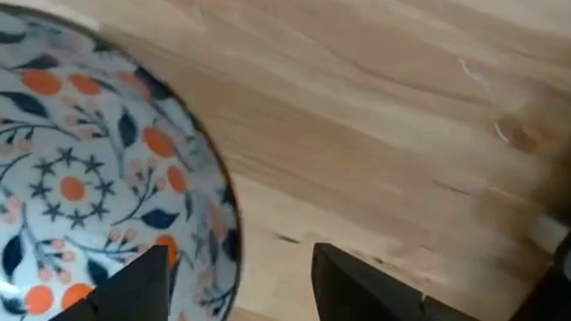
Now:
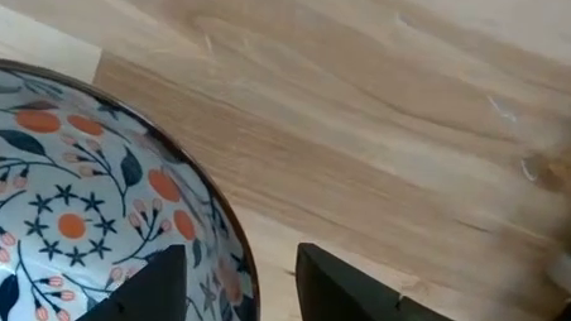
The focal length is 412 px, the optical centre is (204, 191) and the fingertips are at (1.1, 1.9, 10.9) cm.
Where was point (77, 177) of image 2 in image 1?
[77, 140]
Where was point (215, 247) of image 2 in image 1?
[204, 201]
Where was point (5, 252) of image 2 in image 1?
[11, 214]
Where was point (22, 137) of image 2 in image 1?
[26, 99]
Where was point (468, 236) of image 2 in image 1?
[449, 199]
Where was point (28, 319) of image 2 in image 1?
[31, 278]
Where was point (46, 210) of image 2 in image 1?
[48, 173]
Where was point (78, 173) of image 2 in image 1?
[79, 136]
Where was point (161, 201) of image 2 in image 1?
[155, 159]
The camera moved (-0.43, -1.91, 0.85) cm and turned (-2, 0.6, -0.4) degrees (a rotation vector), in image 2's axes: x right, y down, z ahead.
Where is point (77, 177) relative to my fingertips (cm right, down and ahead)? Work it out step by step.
Match in image 1: (77, 140)
Lens distortion: small
Without the rotation = (77, 140) rotated by (2, -0.6, 0.4) degrees = (72, 124)
Shift in y = 124 − 177 = -53 px
Pixels from centre = 124 − 191 = -67 px
Depth = (focal length × move down − pixels from centre × move ahead) / shift = (412 × (-1.91) − (-67) × 0.85) / (-53) = (-786.92 − (-56.95)) / (-53) = -729.97 / (-53) = 13.8 cm
Right of the camera = (x − centre x) × depth / focal length = (77 − 204) × 13.8 / 412 = -4.3 cm
Down from the camera = (y − centre y) × depth / focal length = (177 − 191) × 13.8 / 412 = -0.5 cm
Offset = (right, down, depth) − fingertips = (-4.3, -0.5, 13.8) − (1.1, 1.9, 10.9) = (-5.4, -2.4, 2.9) cm
Between the fingers? no
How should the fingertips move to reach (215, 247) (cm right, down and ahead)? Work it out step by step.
Match in image 1: (204, 201)
Lens distortion: small
Without the rotation = (204, 201) rotated by (2, -0.6, 0.4) degrees = (200, 187)
Shift in y = 187 − 247 = -60 px
Pixels from centre = 187 − 191 = -4 px
Depth = (focal length × move down − pixels from centre × move ahead) / shift = (412 × (-1.91) − (-4) × 0.85) / (-60) = (-786.92 − (-3.4)) / (-60) = -783.52 / (-60) = 13.1 cm
Right of the camera = (x − centre x) × depth / focal length = (215 − 204) × 13.1 / 412 = 0.3 cm
Down from the camera = (y − centre y) × depth / focal length = (247 − 191) × 13.1 / 412 = 1.8 cm
Offset = (right, down, depth) − fingertips = (0.3, 1.8, 13.1) − (1.1, 1.9, 10.9) = (-0.8, -0.1, 2.2) cm
Between the fingers? no
